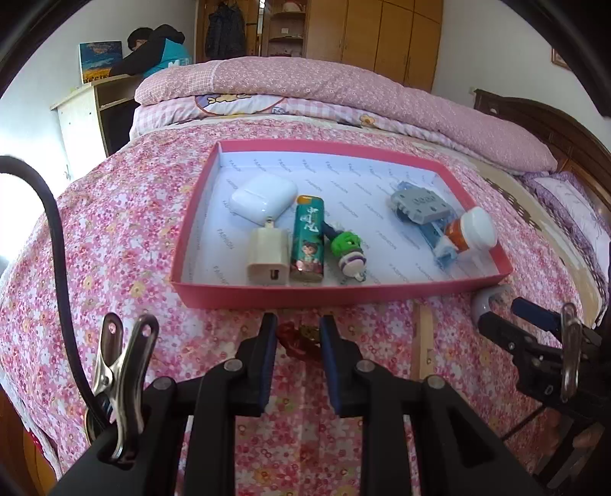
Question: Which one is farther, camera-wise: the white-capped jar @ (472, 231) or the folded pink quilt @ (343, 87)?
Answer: The folded pink quilt

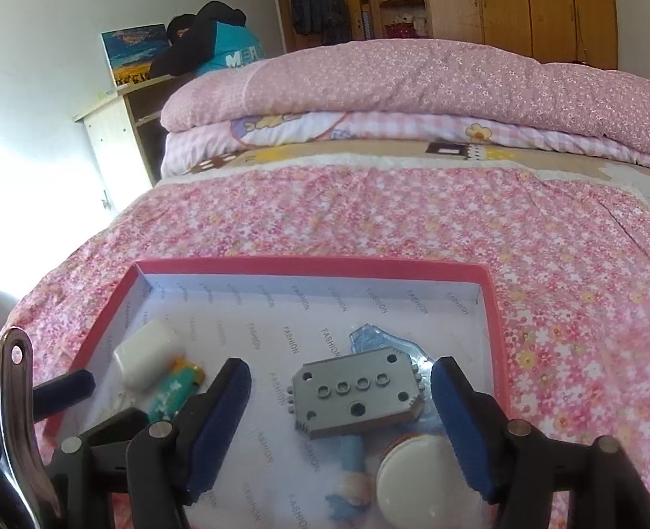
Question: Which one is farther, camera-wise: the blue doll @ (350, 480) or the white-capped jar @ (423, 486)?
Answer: The blue doll

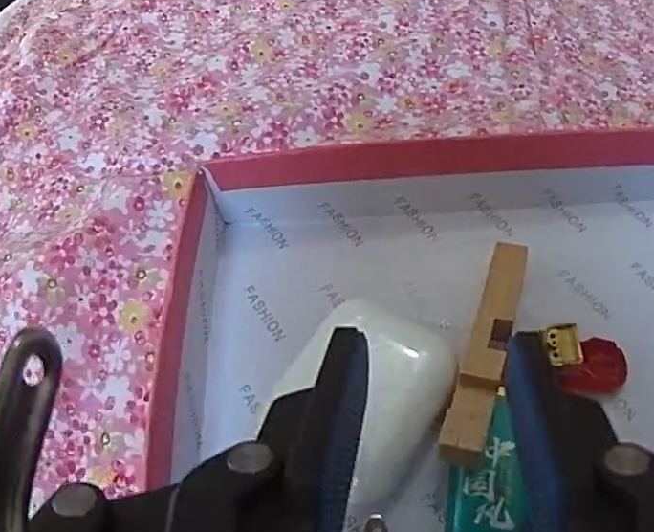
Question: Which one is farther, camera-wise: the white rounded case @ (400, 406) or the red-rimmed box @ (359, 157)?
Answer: The red-rimmed box

